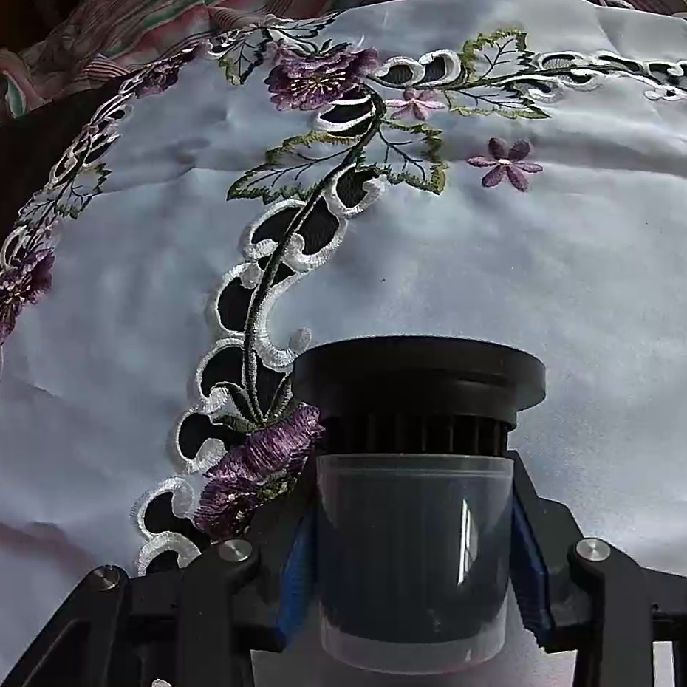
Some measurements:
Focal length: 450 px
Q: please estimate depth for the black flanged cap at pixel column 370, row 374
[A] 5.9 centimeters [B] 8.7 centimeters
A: [B] 8.7 centimeters
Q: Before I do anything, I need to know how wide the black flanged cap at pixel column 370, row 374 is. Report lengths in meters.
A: 0.015 meters
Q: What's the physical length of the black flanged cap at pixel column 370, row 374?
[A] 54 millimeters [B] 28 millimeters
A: [A] 54 millimeters
